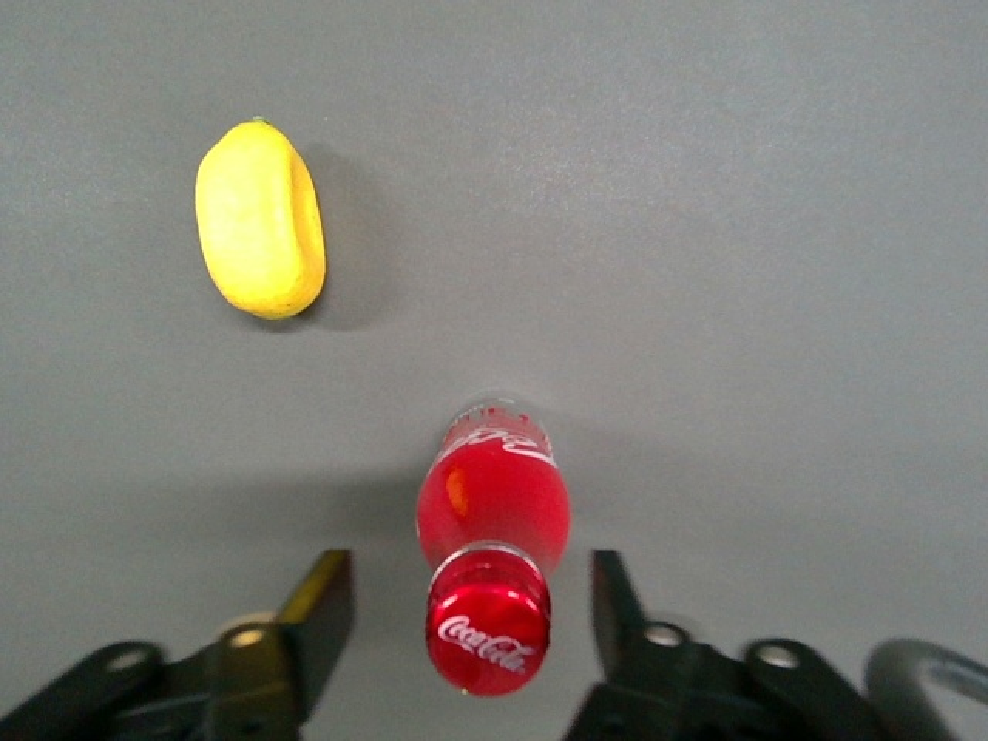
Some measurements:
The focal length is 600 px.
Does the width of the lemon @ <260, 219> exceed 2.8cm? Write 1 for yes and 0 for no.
1
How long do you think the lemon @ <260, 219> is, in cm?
Roughly 8.1cm.
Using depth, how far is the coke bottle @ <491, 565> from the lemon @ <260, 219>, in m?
Roughly 0.187m.
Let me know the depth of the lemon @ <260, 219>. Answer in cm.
Roughly 24.1cm.
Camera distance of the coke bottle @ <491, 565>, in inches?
Roughly 4.6in.
